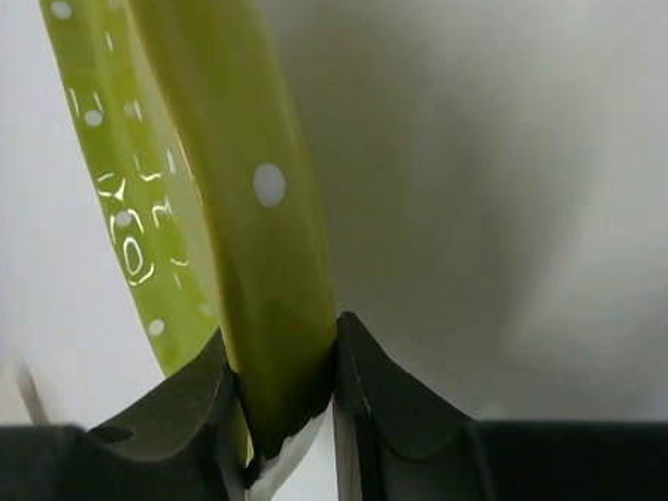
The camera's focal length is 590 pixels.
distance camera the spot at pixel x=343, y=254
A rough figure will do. It's 21 cm away.
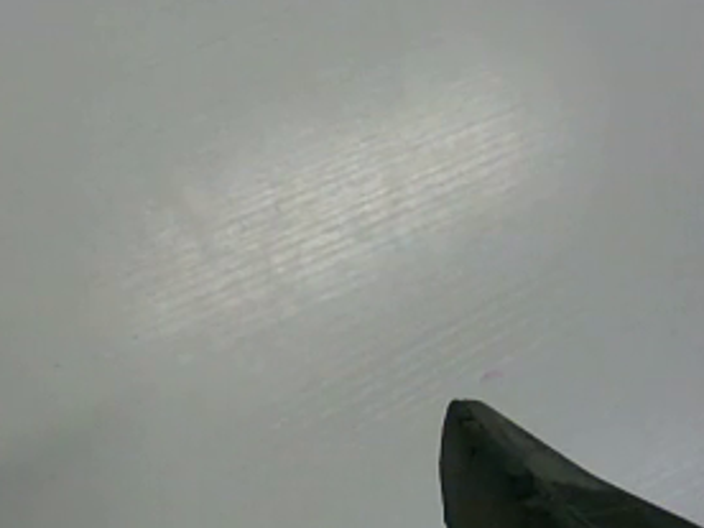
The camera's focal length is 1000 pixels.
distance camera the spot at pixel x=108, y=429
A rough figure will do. It's 38 cm away.
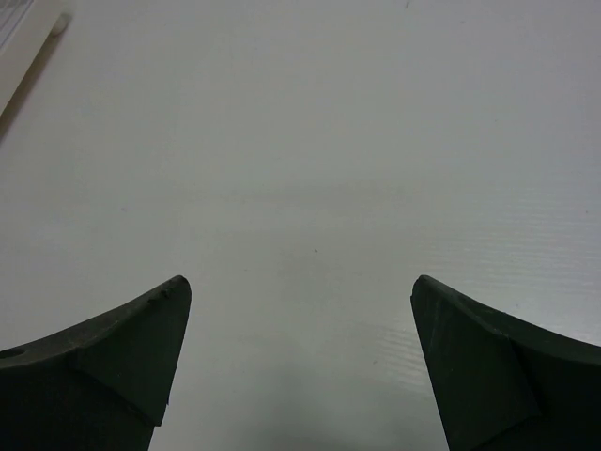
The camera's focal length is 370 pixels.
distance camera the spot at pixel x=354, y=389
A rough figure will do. It's 22 cm away.
